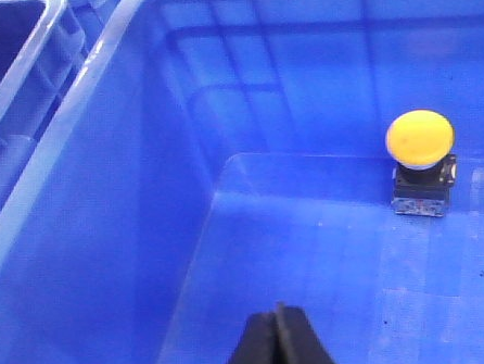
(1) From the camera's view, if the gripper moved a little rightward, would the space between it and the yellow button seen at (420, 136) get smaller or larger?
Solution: smaller
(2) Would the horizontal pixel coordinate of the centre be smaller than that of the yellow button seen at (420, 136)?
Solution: yes
